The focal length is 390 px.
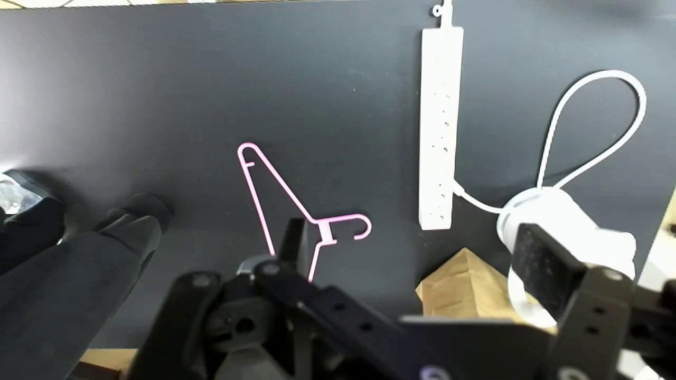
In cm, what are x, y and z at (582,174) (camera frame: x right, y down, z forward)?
(41.7, -2.9, 66.8)

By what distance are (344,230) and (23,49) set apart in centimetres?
58.8

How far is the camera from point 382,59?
0.59 m

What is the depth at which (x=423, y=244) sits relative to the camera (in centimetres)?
73.8

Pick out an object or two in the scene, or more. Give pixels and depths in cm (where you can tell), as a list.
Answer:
- power strip (441, 131): 61.4 cm
- table (338, 95): 61.3 cm
- pink hanger (308, 212)

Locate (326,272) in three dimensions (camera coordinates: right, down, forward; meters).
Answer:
(-0.027, 0.160, 0.774)

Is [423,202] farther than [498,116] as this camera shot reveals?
Yes

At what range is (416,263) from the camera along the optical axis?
0.76 metres

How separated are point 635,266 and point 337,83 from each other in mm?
678

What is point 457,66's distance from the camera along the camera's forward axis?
21.69 inches

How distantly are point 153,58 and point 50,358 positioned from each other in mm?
425

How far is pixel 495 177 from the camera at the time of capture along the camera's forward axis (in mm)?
673

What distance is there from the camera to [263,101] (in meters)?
0.62

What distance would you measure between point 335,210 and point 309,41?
29.2 centimetres

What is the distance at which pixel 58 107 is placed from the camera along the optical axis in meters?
0.63

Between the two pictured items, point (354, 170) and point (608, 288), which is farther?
point (354, 170)

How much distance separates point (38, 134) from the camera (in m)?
0.65

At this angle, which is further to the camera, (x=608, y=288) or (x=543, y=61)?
(x=543, y=61)
